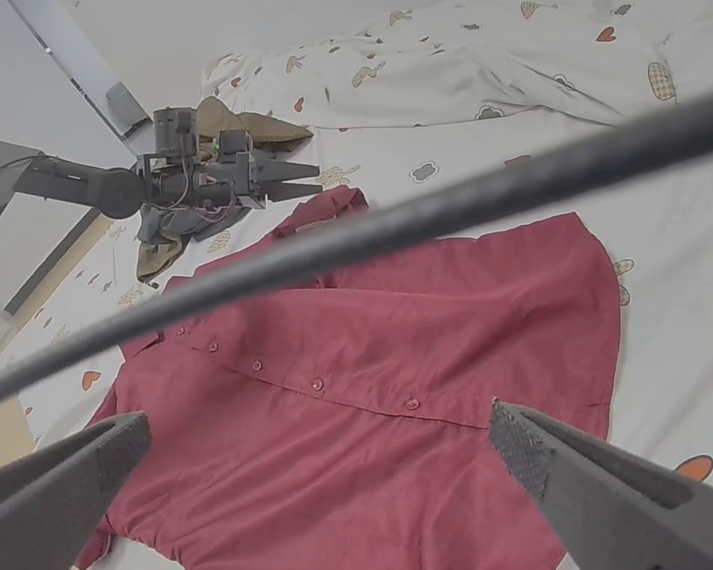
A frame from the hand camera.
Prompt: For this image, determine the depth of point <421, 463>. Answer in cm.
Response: 31.6 cm.

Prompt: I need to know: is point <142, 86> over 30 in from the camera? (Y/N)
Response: Y.

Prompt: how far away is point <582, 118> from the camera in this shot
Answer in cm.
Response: 47.3 cm.

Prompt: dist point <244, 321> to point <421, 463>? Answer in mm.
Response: 284 mm.

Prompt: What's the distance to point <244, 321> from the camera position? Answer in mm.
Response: 492 mm.

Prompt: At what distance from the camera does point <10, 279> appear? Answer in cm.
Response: 225.2 cm.

